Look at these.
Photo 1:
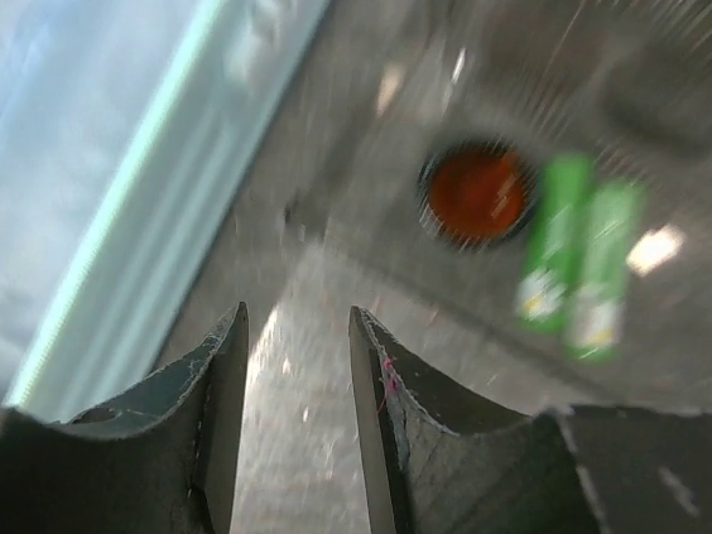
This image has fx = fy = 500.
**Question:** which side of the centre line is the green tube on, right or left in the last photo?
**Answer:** right

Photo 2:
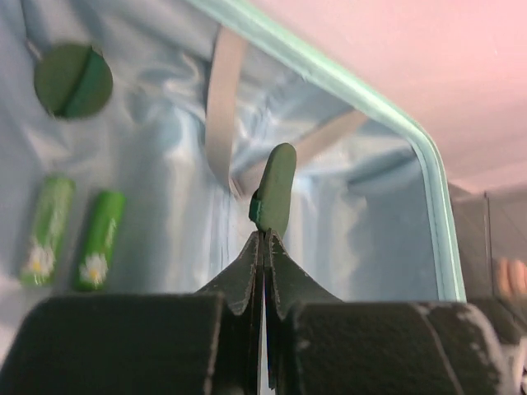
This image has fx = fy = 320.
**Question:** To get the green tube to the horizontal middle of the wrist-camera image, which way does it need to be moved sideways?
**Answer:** right

